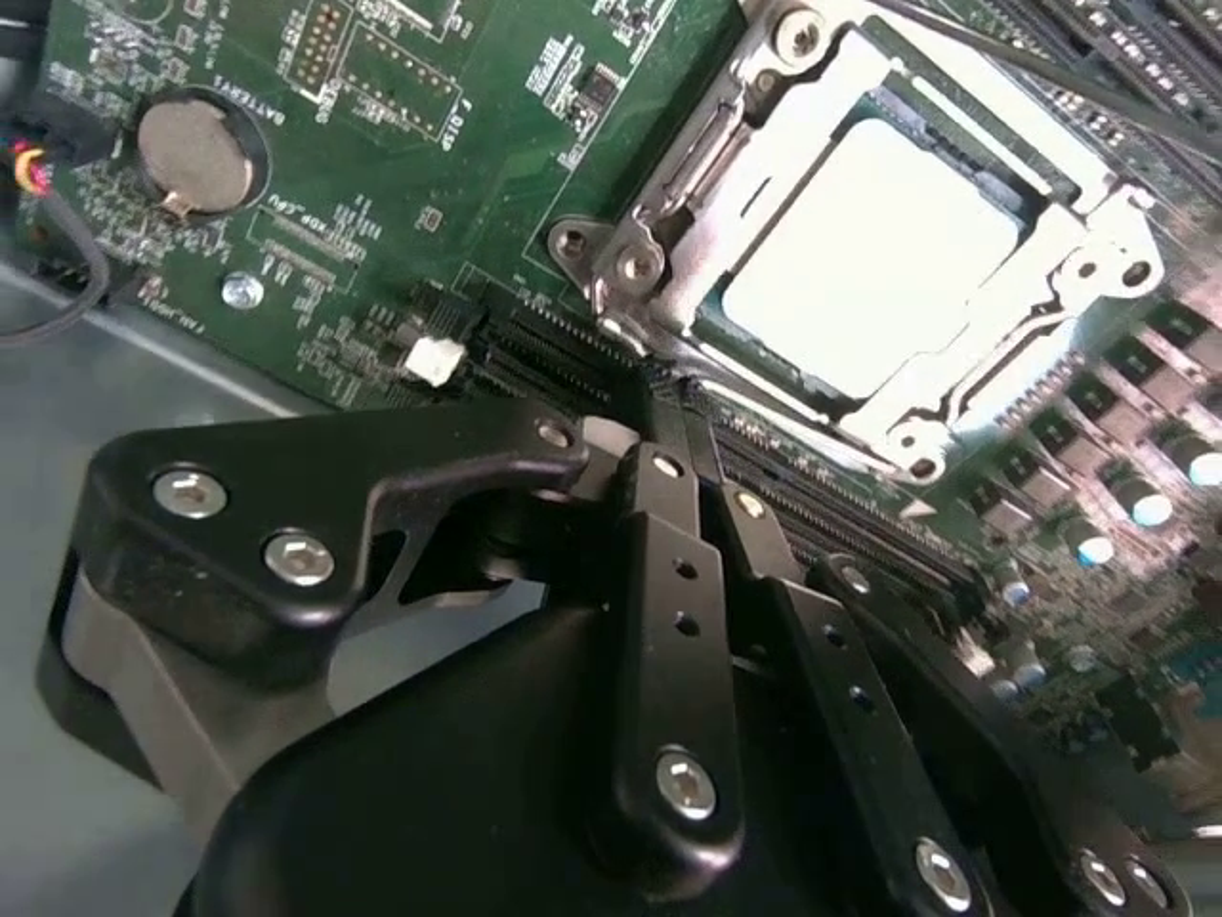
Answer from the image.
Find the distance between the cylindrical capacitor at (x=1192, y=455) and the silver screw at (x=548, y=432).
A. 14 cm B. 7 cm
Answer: A.
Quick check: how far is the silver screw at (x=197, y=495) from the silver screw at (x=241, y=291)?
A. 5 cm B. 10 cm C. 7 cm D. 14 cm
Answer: B.
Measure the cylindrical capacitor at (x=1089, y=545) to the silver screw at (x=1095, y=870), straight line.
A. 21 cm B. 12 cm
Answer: B.
